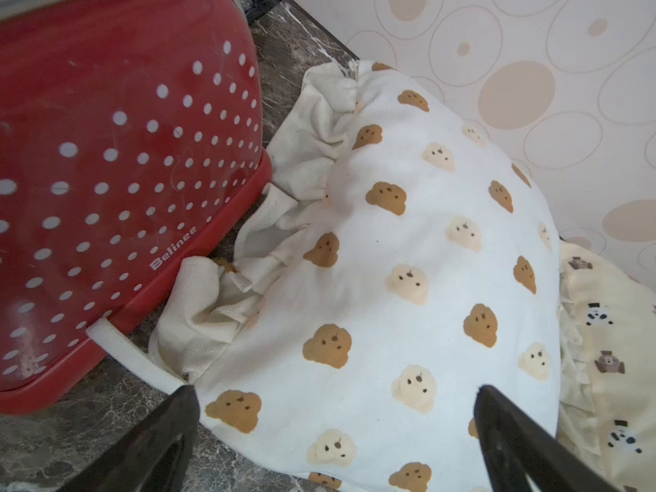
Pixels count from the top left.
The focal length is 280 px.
1. the point at x=549, y=374 further from lens than the red dotted toaster at x=94, y=191
yes
2. Which has the larger distance to the camera, the point at x=561, y=414 or the point at x=379, y=169?
the point at x=561, y=414
3. What's the z-distance of the white pillowcase at x=413, y=299 from the camera?
approximately 23.2 cm
4. Would you say the point at x=636, y=373 or the point at x=275, y=443 is farther from the camera?
the point at x=636, y=373
5. What's the range from the camera to the point at x=291, y=285?
approximately 24.1 cm
6. What is the true 3D distance from the red dotted toaster at x=94, y=191 to the white pillowcase at x=413, y=299?
approximately 21.9 cm
7. What's the distance to the point at x=388, y=332 from the camera position?
approximately 22.1 cm
8. For the log: distance between the point at x=291, y=285 and the point at x=275, y=443?
approximately 11.0 cm
